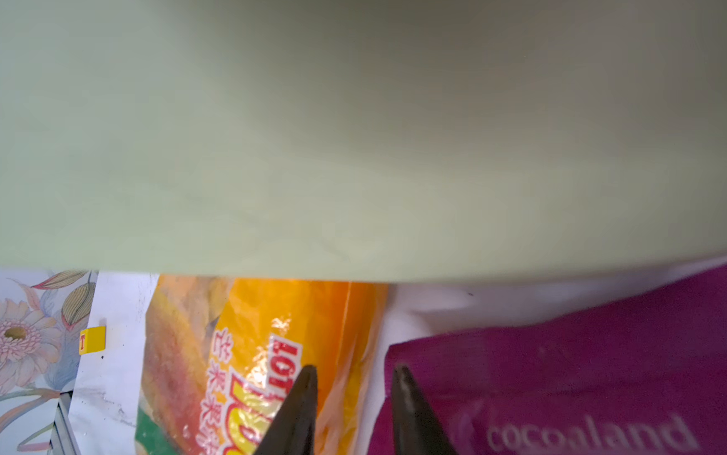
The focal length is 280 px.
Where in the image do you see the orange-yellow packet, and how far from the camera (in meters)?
(243, 373), 0.103 meters

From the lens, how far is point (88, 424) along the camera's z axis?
0.360 metres

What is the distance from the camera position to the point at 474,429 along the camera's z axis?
0.083 meters

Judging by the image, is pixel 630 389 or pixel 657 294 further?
pixel 657 294

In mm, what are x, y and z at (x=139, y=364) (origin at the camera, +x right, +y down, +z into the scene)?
(-249, 142, 302)

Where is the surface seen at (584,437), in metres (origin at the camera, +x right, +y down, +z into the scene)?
(0.053, 0.047, 0.071)

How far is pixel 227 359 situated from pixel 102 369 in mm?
401

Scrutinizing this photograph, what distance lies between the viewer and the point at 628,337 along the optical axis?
3.45 inches

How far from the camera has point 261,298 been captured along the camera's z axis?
10.5 centimetres

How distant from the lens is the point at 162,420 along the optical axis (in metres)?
0.120

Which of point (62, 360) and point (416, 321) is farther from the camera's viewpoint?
point (62, 360)

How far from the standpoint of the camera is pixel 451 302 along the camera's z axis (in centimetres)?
13.7

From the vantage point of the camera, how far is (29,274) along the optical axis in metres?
0.385

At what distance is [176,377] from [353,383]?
0.250 ft

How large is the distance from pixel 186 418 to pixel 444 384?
0.103 m

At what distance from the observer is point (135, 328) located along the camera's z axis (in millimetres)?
316

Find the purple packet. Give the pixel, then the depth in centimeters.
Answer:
(589, 395), 7.9 centimeters

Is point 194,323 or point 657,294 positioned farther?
point 194,323

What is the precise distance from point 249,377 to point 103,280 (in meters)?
0.440
